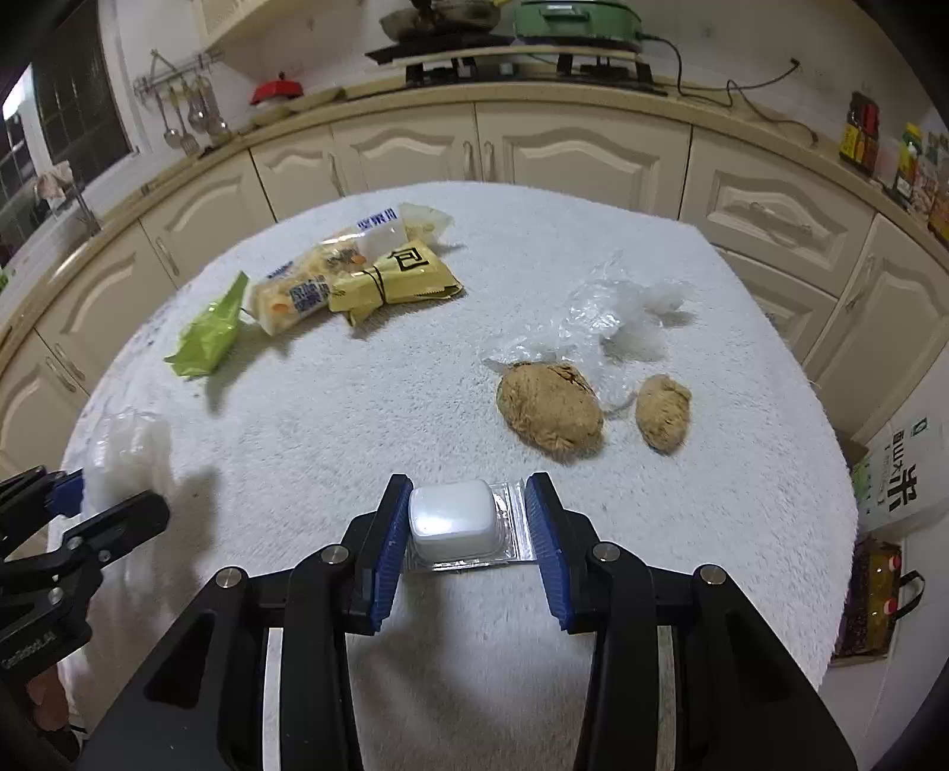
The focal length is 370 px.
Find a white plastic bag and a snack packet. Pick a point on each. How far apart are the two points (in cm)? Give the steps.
White plastic bag: at (611, 319), depth ≈ 14.1 cm
Snack packet: at (410, 274), depth ≈ 18.0 cm
Gap in the image plane ≈ 9.4 cm
Depth gap = 18.0 - 14.1 = 3.9 cm
Distance = √(gap in the image plane² + depth gap²) = √(9.4² + 3.9²) = 10.2 cm
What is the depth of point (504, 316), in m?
0.173
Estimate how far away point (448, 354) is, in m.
0.163
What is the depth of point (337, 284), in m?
0.172
